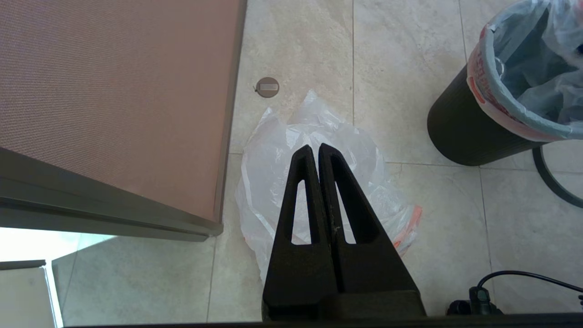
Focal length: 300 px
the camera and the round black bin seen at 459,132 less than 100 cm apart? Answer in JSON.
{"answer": true}

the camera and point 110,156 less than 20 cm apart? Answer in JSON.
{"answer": false}

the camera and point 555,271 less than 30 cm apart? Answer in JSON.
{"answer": false}

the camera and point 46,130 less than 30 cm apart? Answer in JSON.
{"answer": true}

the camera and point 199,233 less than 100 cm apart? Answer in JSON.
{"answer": true}

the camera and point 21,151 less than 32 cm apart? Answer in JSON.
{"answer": true}

